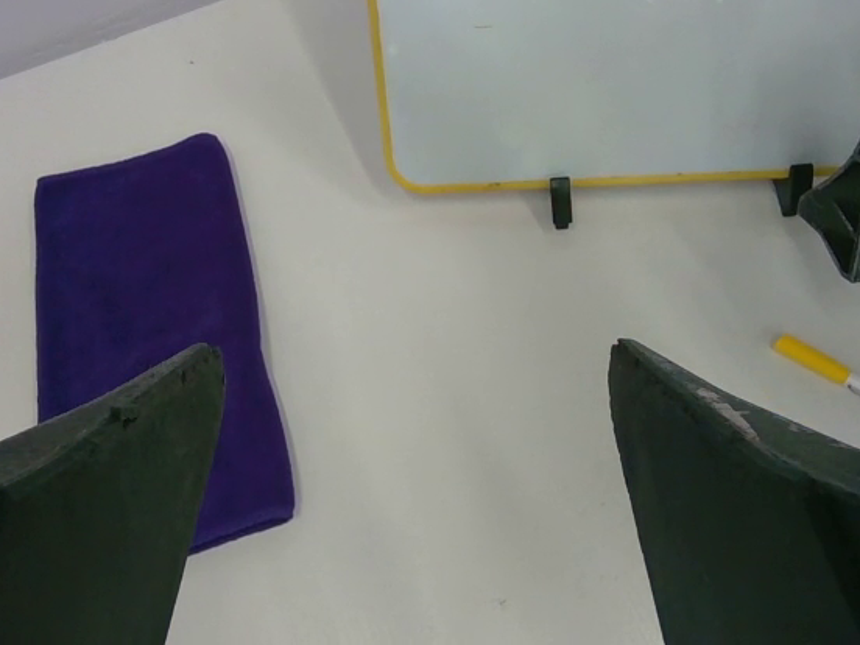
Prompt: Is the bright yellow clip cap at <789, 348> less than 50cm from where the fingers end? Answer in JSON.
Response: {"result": true}

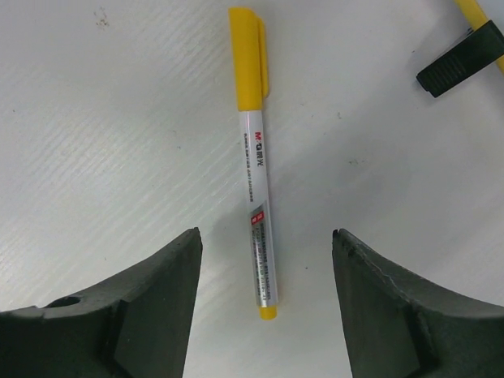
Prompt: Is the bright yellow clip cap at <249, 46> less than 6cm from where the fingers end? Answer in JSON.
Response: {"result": false}

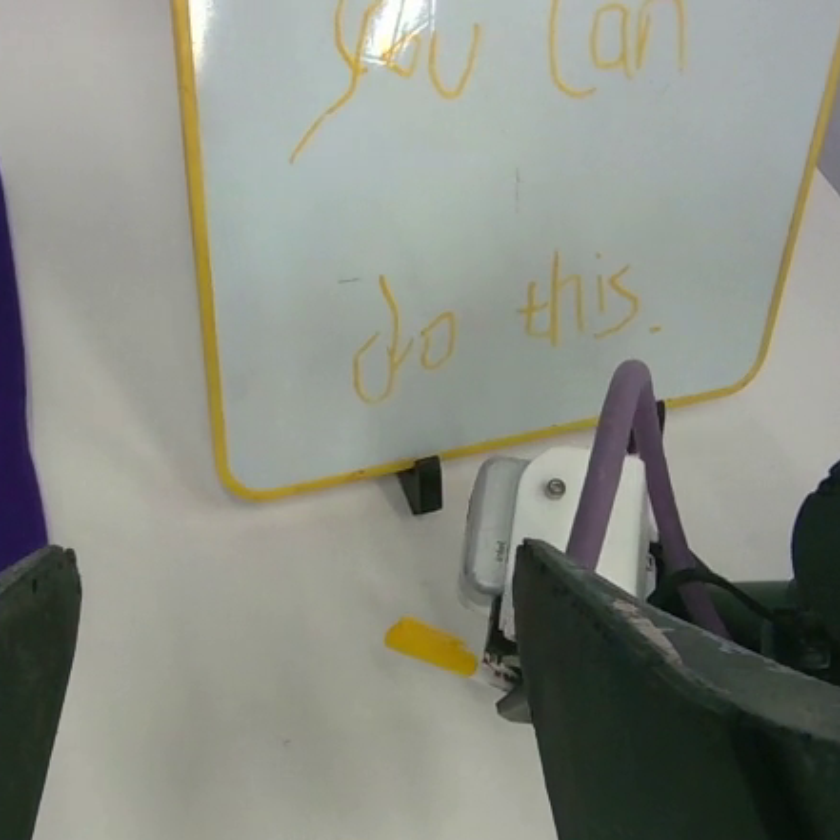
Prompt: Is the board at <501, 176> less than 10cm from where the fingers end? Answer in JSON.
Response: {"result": false}

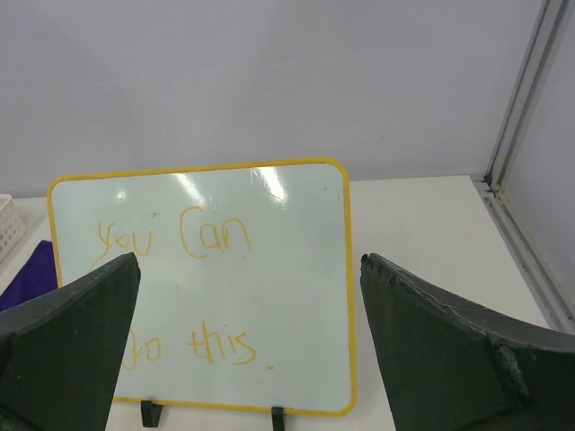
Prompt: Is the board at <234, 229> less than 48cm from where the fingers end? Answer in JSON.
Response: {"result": true}

